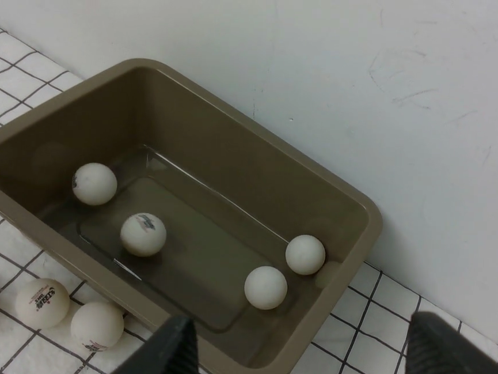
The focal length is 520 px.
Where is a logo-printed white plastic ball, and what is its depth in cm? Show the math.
Position in the image: (143, 234)
Edges: (120, 234), (166, 234)
Apparent span = 166 - 120 = 46 px
Physical span ≈ 4.1 cm
Distance = focal length × physical span / apparent span = 520 × 4.1 / 46 = 46.3 cm
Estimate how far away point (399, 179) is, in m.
0.494
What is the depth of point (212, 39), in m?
0.497
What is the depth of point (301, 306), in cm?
50.3
